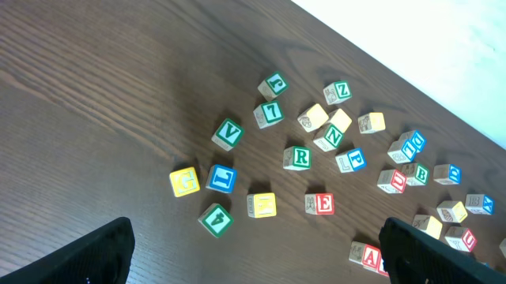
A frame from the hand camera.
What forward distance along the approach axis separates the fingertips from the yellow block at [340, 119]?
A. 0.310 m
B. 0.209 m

A

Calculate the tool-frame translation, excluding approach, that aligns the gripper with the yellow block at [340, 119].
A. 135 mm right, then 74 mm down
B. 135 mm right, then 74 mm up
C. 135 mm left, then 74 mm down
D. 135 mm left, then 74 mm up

A

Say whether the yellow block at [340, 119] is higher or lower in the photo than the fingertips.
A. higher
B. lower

A

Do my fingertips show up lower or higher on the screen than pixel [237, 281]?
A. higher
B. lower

A

